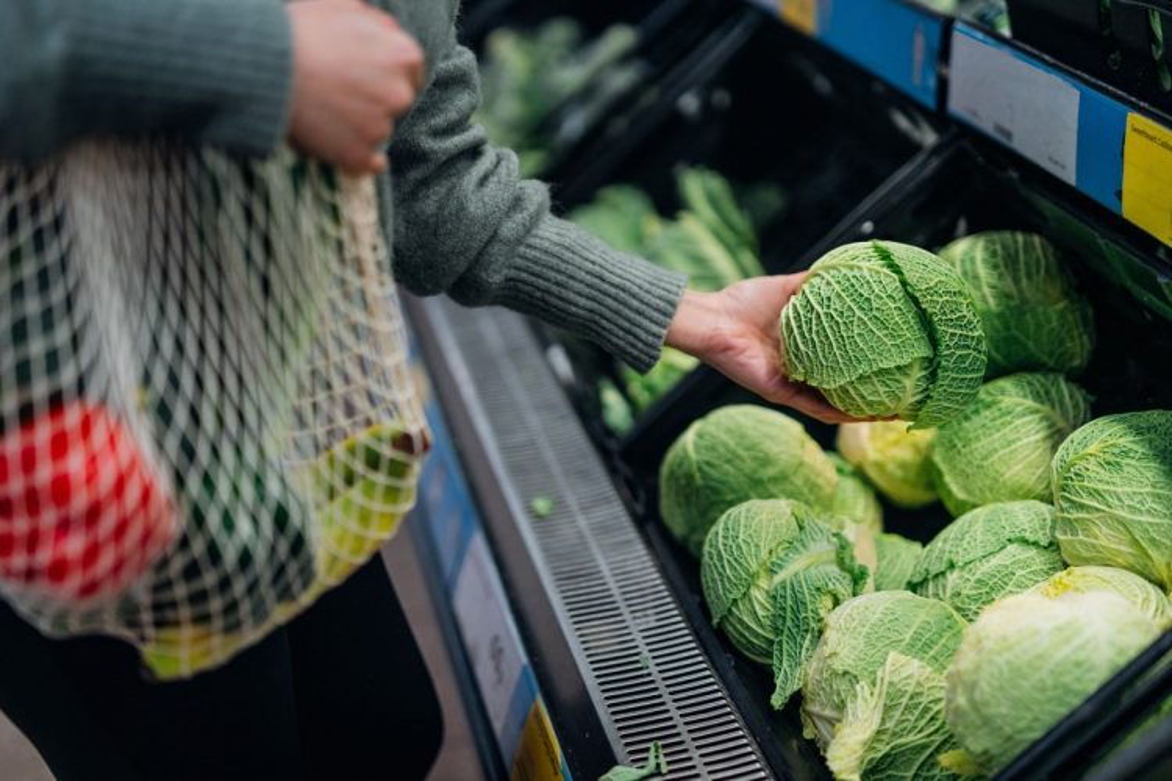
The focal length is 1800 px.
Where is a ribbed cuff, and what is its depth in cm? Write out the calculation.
Location: (594, 291)
Edges: (516, 256), (668, 325)
Span in the image = sqrt((668 - 516)^2 + (325 - 256)^2) = 167 px
True span: about 11.6 cm
Distance from the camera = focal length * true span / span in the image = 1800 * 11.6 / 167 = 125.0 cm
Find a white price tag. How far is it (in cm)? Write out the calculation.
Location: (488, 633)
Edges: (472, 538), (502, 733)
Span in the image = sqrt((502 - 472)^2 + (733 - 538)^2) = 197 px
True span: about 16.2 cm
Distance from the camera = focal length * true span / span in the image = 1800 * 16.2 / 197 = 148.0 cm
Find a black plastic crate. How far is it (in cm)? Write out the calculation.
Location: (752, 142)
Edges: (568, 383), (839, 61)
Span in the image = sqrt((839 - 568)^2 + (383 - 61)^2) = 421 px
True span: about 44.1 cm
Distance from the camera = focal length * true span / span in the image = 1800 * 44.1 / 421 = 188.6 cm
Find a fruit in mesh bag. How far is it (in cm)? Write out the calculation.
Location: (364, 494)
Edges: (324, 581), (397, 424)
Span in the image = sqrt((397 - 324)^2 + (581 - 424)^2) = 173 px
True span: about 10.2 cm
Distance from the camera = focal length * true span / span in the image = 1800 * 10.2 / 173 = 106.1 cm
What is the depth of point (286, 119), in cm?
95.7
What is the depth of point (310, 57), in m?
0.956
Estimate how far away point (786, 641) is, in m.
1.279
